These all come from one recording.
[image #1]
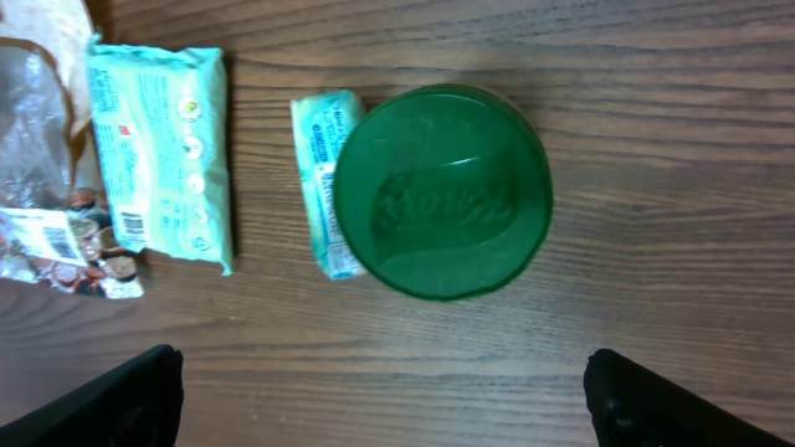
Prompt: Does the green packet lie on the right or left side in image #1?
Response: Left.

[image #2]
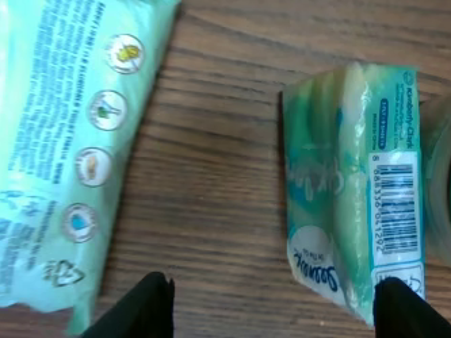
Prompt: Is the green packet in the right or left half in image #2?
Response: Right.

